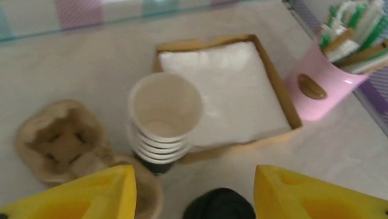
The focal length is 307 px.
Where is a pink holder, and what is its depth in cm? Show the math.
Pixel: (321, 90)
Edge pixels: (295, 68), (340, 100)
Size in the image = sqrt((340 - 295)^2 + (100 - 68)^2) = 55 px
Physical size: about 9.5 cm
Distance = focal length * physical size / size in the image = 307 * 9.5 / 55 = 53.0 cm
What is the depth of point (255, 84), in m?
0.58
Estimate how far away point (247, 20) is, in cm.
73.4
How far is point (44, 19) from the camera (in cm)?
59.6
